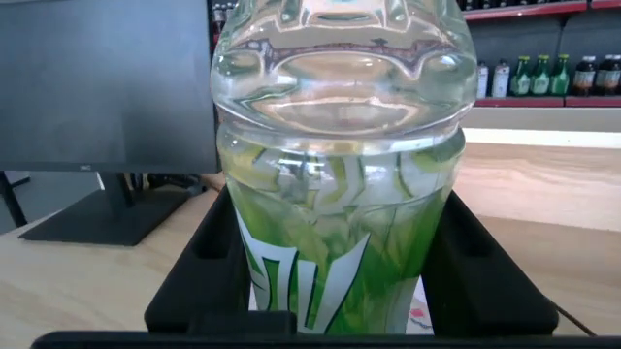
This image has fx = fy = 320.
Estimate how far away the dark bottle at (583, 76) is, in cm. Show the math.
Real span: about 17.5 cm
Endpoints: (580, 95), (588, 56)
Span in the image = sqrt((588 - 580)^2 + (95 - 56)^2) = 40 px
Distance from the camera = focal length * real span / span in the image = 320 * 17.5 / 40 = 140.0 cm
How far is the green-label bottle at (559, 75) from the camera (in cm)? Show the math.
Real span: about 19.7 cm
Endpoints: (559, 54), (559, 95)
Span in the image = 95 - 54 = 41 px
Distance from the camera = focal length * real span / span in the image = 320 * 19.7 / 41 = 153.8 cm
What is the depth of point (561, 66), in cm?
148.2
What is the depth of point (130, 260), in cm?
47.2
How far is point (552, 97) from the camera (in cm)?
152.8
